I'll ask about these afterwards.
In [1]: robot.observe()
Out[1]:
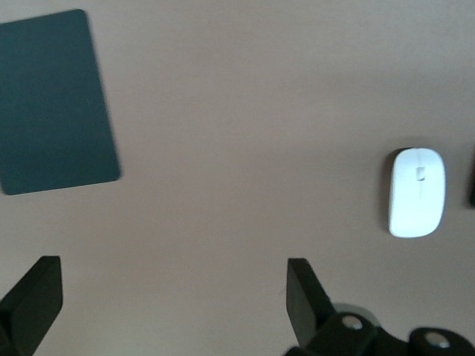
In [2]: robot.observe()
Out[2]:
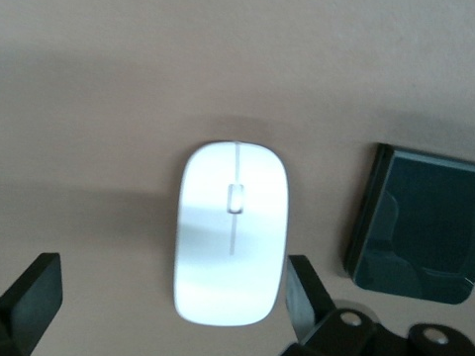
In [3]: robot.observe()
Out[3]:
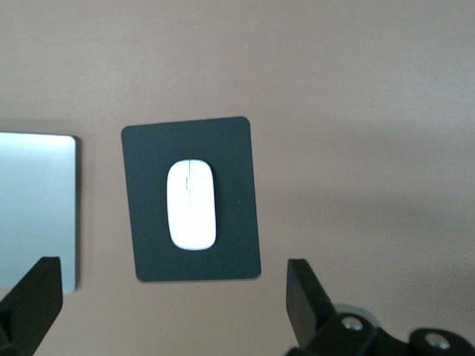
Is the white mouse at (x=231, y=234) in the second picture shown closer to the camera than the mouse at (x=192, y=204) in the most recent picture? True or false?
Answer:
true
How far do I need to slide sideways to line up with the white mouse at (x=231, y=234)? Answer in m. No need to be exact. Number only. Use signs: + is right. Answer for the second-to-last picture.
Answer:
0.03
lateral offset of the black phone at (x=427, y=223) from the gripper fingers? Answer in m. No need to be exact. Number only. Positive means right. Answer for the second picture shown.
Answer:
0.14
